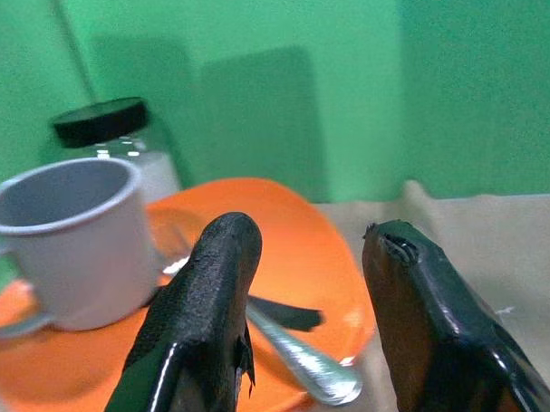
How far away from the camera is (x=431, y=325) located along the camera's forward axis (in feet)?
0.202

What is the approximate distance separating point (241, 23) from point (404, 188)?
232 millimetres

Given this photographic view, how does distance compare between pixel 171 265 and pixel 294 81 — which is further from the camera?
pixel 294 81

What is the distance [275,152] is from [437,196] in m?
0.179

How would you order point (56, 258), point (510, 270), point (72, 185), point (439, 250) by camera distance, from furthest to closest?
point (510, 270), point (72, 185), point (56, 258), point (439, 250)

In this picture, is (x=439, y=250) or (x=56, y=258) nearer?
(x=439, y=250)

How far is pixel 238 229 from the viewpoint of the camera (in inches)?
3.50

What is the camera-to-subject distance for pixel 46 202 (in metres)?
0.228

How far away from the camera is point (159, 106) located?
417mm

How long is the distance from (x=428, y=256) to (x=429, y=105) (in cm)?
31.4

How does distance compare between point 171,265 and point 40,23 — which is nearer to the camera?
point 171,265

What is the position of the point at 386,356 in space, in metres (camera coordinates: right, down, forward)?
(0.025, 0.034, 0.084)

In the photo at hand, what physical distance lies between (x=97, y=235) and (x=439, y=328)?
17.2 cm

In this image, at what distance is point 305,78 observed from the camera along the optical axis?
36.1cm

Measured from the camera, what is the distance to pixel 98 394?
185 millimetres

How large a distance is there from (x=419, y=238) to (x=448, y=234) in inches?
10.93

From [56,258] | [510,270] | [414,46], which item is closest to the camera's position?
[56,258]

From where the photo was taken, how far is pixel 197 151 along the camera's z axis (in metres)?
0.431

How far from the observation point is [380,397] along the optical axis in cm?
21.0

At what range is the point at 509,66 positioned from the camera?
1.030ft

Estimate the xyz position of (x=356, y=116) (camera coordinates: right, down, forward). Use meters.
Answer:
(0.081, -0.090, 0.367)

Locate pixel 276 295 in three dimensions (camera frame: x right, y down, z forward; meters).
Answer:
(0.001, 0.055, 0.226)

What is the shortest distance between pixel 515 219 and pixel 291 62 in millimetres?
257
